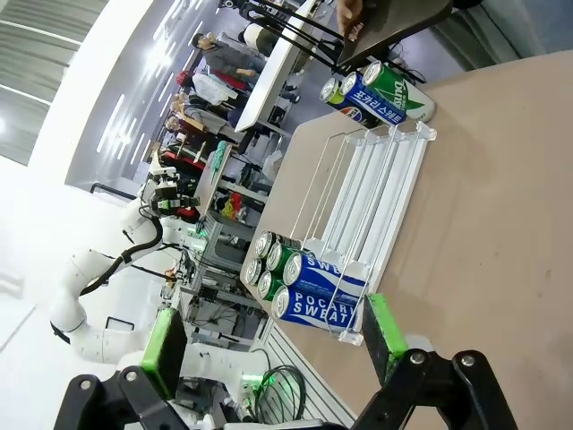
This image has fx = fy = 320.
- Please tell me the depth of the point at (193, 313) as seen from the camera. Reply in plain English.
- Looking through the camera, the point at (193, 313) is about 319.7 cm away.
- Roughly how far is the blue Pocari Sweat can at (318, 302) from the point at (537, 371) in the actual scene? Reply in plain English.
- From the blue Pocari Sweat can at (318, 302) to the point at (537, 371) it is 32.4 cm.
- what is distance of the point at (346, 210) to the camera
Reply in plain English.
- The point at (346, 210) sits 66.2 cm from the camera.
